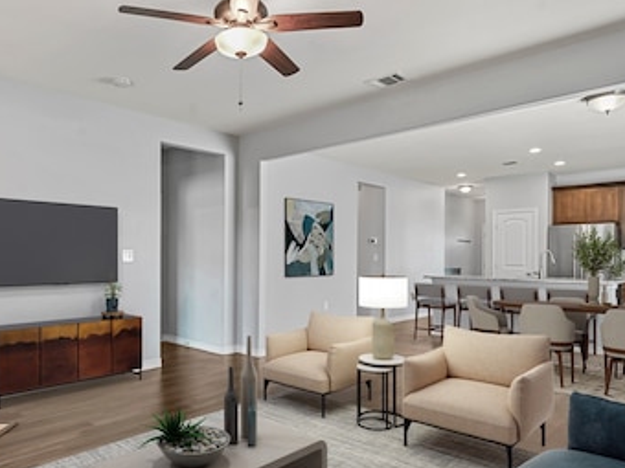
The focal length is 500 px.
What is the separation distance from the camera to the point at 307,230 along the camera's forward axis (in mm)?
7284

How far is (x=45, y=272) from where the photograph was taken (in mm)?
4522

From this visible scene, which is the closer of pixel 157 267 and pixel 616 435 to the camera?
pixel 616 435

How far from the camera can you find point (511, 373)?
349 cm

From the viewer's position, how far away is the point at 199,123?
236 inches

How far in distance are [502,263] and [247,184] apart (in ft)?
18.3

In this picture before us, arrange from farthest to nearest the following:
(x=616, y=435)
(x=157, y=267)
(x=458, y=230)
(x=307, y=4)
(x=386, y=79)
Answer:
1. (x=458, y=230)
2. (x=157, y=267)
3. (x=386, y=79)
4. (x=307, y=4)
5. (x=616, y=435)

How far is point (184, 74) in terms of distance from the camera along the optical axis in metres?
4.35

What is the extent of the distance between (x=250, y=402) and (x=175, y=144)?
416 centimetres

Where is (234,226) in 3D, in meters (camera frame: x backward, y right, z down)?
(-6.54, -1.06, -0.09)

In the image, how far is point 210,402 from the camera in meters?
4.24

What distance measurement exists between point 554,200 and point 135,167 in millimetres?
7423

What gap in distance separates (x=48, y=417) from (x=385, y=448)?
2.56m

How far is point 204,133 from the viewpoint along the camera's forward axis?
619 centimetres

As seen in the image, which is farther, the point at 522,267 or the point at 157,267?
the point at 522,267

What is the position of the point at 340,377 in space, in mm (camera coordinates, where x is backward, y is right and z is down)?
(-4049, 205, 1161)

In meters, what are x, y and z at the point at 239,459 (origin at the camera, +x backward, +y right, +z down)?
(-2.27, -0.35, 1.06)

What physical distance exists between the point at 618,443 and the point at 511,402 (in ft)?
2.63

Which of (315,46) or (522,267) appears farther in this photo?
(522,267)

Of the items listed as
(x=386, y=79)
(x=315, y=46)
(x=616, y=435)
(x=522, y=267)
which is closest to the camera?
(x=616, y=435)

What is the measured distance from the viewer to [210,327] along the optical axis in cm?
654

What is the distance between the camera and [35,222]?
4.47 meters

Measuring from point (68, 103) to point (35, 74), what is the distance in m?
0.60
